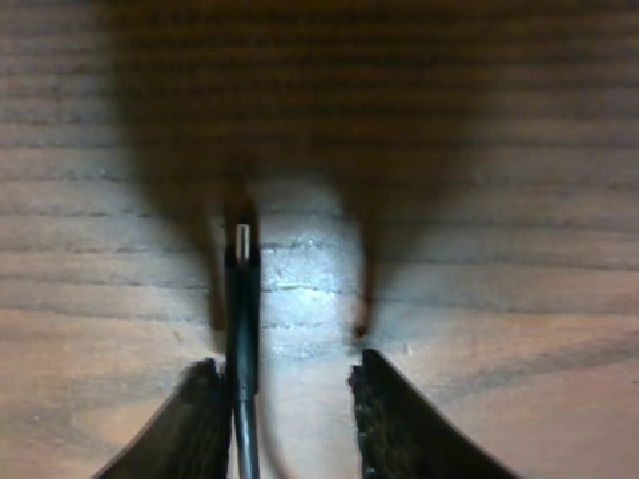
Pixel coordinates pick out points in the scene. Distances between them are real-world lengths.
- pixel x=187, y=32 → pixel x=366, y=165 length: 0.035 metres
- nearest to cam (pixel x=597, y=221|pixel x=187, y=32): Pixel x=187, y=32
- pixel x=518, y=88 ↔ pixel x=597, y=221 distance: 0.032 metres
